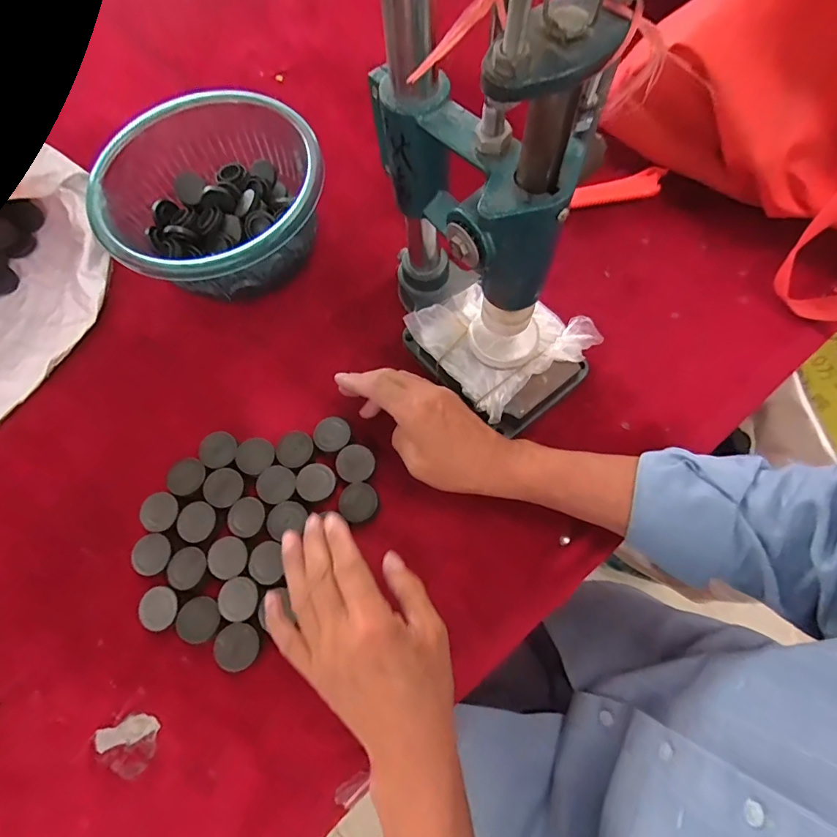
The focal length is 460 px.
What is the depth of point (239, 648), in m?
0.345
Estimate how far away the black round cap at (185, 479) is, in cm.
40.4
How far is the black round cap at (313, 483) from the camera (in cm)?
39.1
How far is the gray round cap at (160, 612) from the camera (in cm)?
36.4
